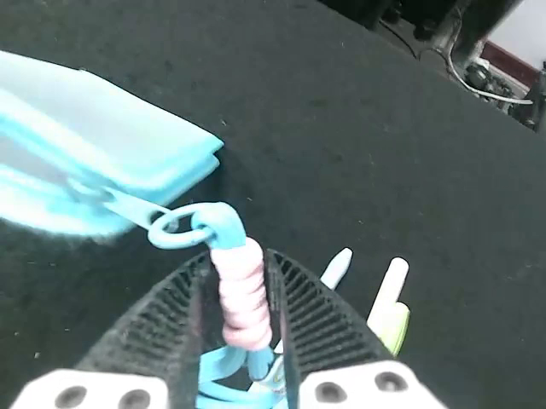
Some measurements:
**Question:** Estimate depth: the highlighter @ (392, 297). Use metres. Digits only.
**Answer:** 0.28

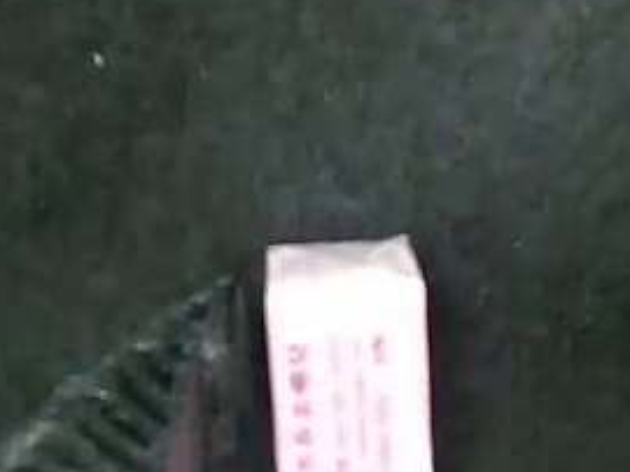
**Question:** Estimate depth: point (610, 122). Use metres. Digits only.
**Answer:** 0.12

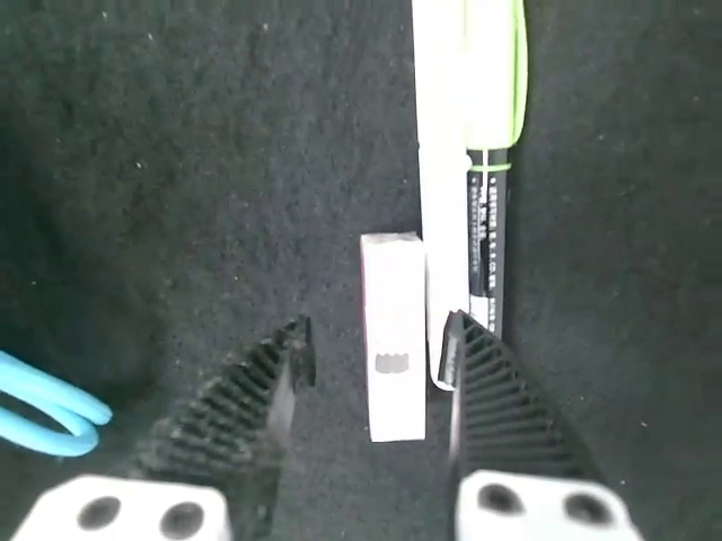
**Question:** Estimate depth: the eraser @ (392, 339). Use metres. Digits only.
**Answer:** 0.14

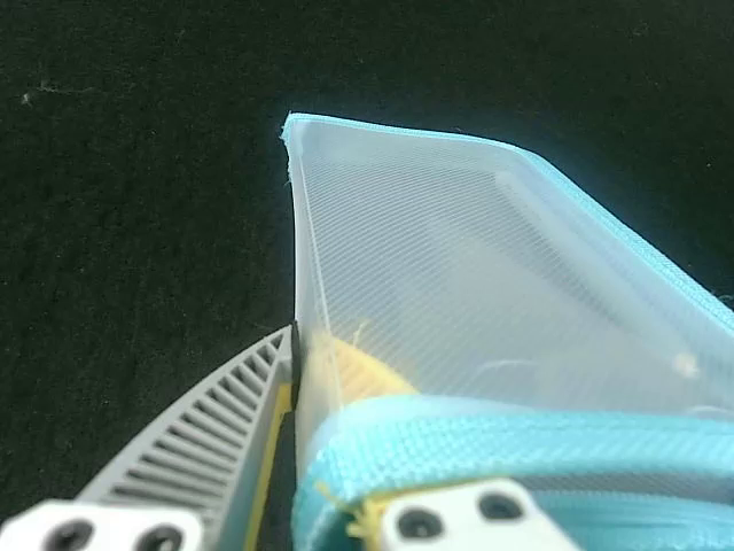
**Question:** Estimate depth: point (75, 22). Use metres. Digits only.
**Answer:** 0.32

